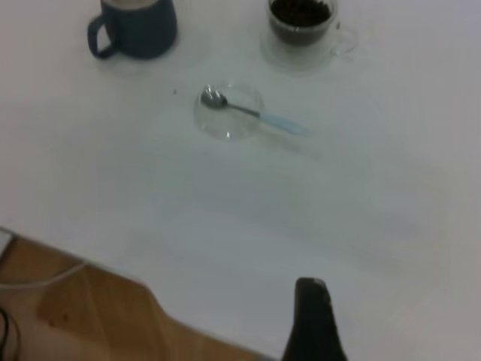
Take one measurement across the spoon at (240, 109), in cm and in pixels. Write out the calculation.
Real size ~ 13.4 cm
Edges: (202, 93), (298, 135)
Size in the image = sqrt((298 - 202)**2 + (135 - 93)**2) = 105 px
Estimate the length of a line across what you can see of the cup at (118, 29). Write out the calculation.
Real size ~ 11.7 cm
Edges: (87, 29), (176, 29)
Size in the image = 176 - 87 = 89 px
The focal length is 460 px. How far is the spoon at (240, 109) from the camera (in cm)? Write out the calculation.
Distance from the camera = focal length * real size / size in the image = 460 * 13.4 / 105 = 58.7 cm
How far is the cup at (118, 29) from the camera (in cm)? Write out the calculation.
Distance from the camera = focal length * real size / size in the image = 460 * 11.7 / 89 = 60.5 cm
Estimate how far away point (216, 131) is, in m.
0.559
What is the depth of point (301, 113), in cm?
57.3
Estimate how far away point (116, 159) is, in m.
0.539
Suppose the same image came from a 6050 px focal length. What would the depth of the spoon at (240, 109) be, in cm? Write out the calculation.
Distance from the camera = focal length * real size / size in the image = 6050 * 13.4 / 105 = 772.1 cm
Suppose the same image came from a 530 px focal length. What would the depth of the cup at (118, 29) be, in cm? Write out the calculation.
Distance from the camera = focal length * real size / size in the image = 530 * 11.7 / 89 = 69.7 cm
